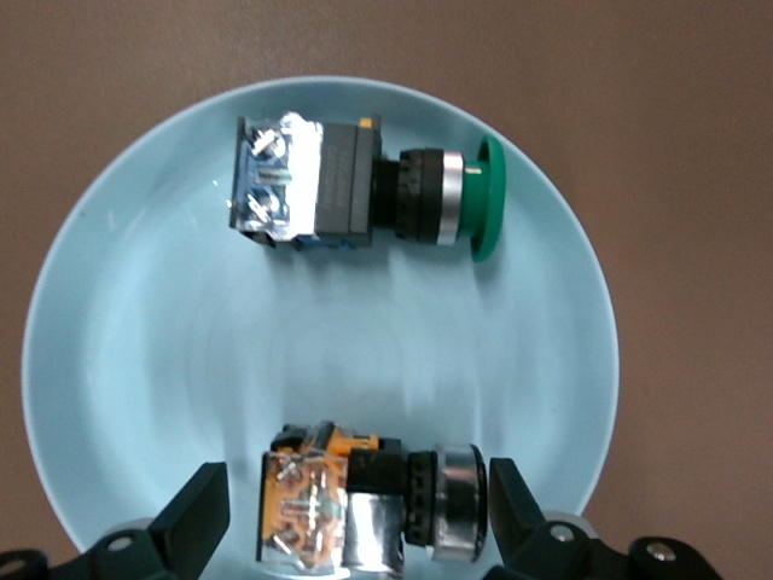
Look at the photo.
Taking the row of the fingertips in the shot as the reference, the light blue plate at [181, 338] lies above it.
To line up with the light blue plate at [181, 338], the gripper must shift left.
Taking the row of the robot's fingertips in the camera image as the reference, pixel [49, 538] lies below it.
